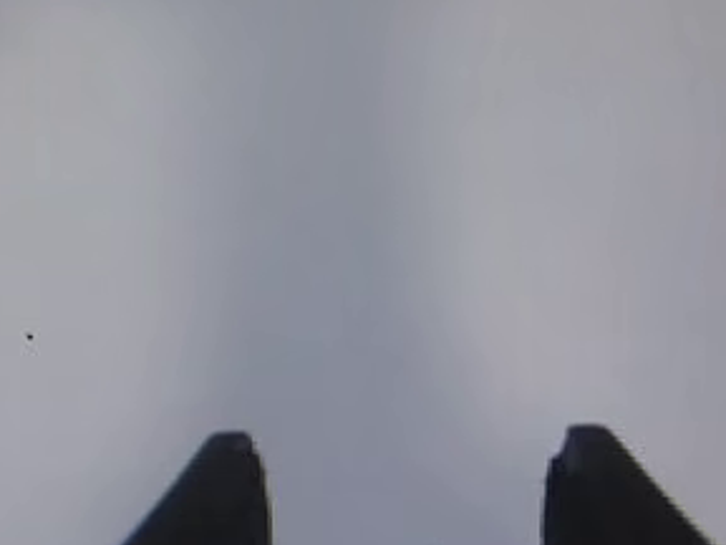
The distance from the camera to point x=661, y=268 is 11 inches.
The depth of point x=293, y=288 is 11 inches.
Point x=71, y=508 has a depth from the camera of 12 inches.
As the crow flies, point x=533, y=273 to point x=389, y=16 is 3 inches.
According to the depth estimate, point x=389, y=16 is 11 inches from the camera.
